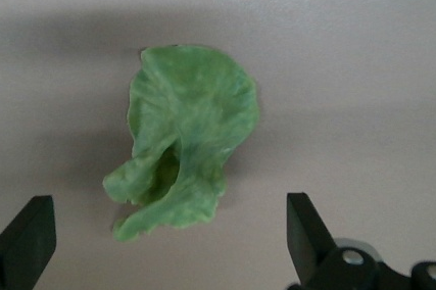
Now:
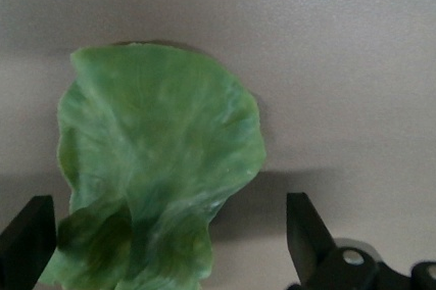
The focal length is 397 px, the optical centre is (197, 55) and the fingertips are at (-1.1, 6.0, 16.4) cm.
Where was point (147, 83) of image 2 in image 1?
[190, 68]
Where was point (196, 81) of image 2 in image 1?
[218, 68]
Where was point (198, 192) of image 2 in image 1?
[219, 135]
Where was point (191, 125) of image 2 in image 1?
[216, 93]
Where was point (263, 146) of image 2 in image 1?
[258, 110]
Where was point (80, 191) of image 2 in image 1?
[138, 142]
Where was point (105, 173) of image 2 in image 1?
[159, 126]
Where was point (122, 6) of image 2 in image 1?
[172, 23]
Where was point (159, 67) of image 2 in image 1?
[197, 59]
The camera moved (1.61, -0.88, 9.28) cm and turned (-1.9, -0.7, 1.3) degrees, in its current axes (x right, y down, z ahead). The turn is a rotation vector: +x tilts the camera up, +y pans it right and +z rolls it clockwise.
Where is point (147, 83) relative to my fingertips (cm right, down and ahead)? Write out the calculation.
Match in image 1: (190, 68)
Lens distortion: small
Corrected for the turn = (190, 68) rotated by (1.9, 0.7, -1.3) degrees = (195, 55)
Disparity in x = 195 - 147 = 48 px
Pixels from centre = 195 - 197 = -2 px
Depth = (focal length * move right - pixels from centre * move ahead) / disparity = (397 * 1.61 - (-2) * 9.28) / 48 = (639.17 - (-18.56)) / 48 = 657.73 / 48 = 13.7 cm
Right of the camera = (x - centre x) * depth / focal length = (147 - 197) * 13.7 / 397 = -1.7 cm
Down from the camera = (y - centre y) * depth / focal length = (83 - 55) * 13.7 / 397 = 1.0 cm
From the fingertips = (right, down, depth) - fingertips = (-1.7, 1.0, 13.7) - (-1.1, 6.0, 16.4) = (-0.6, -5.0, -2.7) cm
If I closed now, would that point be between the fingertips? no
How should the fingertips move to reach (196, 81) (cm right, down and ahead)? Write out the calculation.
Match in image 1: (218, 68)
Lens distortion: small
Corrected for the turn = (218, 68) rotated by (1.9, 0.7, -1.3) degrees = (223, 54)
Disparity in x = 223 - 196 = 27 px
Pixels from centre = 223 - 197 = 26 px
Depth = (focal length * move right - pixels from centre * move ahead) / disparity = (397 * 1.61 - 26 * 9.28) / 27 = (639.17 - 241.28) / 27 = 397.89 / 27 = 14.7 cm
Right of the camera = (x - centre x) * depth / focal length = (196 - 197) * 14.7 / 397 = 0.0 cm
Down from the camera = (y - centre y) * depth / focal length = (81 - 55) * 14.7 / 397 = 1.0 cm
From the fingertips = (right, down, depth) - fingertips = (0.0, 1.0, 14.7) - (-1.1, 6.0, 16.4) = (1.1, -5.0, -1.7) cm
If I closed now, would that point be between the fingertips? no
